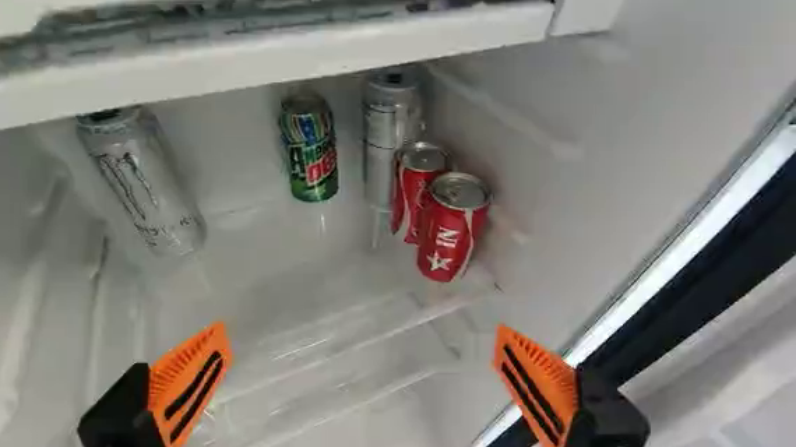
<question>Quick check: width of the green can at (309,145)? A rough figure will do.</question>
<answer>61 mm</answer>
<question>The green can at (309,145): how long? A rough figure will do.</question>
<answer>126 mm</answer>
<question>Next: the tall silver can at (390,129) or the white panel at (239,60), which is closer to the camera?</question>
<answer>the white panel</answer>
<question>what depth is the green can at (309,145) at
A rough figure will do.</question>
<answer>383 mm</answer>
